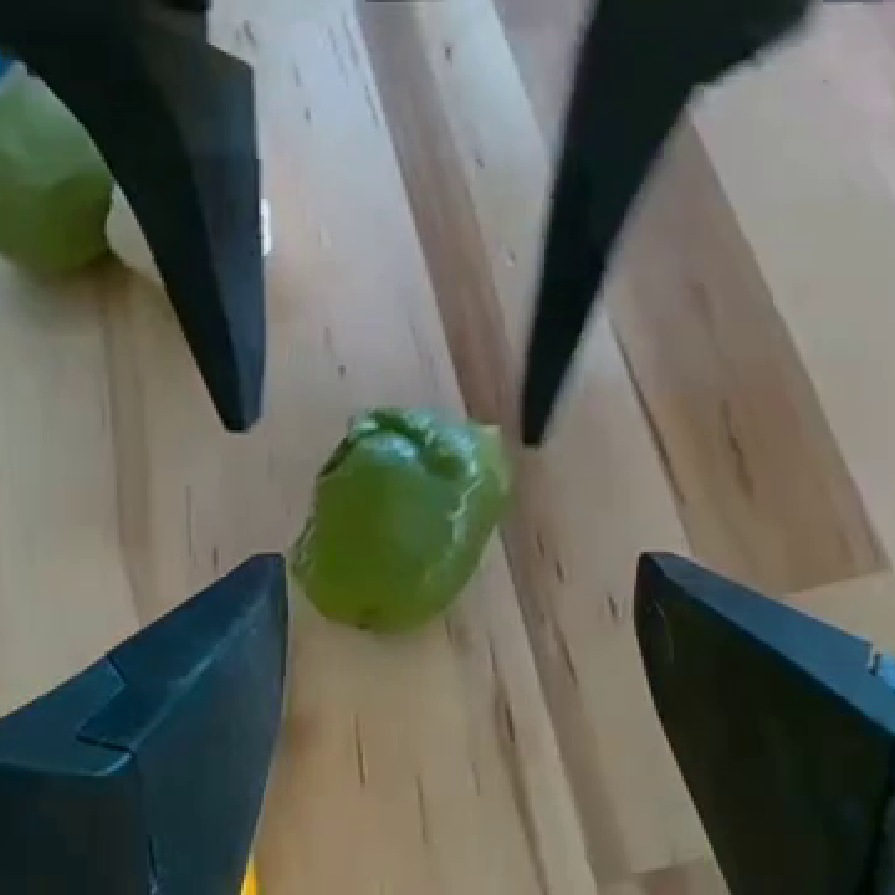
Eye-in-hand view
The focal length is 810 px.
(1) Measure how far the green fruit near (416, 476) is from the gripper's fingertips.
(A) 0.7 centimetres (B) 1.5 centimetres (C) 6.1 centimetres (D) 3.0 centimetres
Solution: (C) 6.1 centimetres
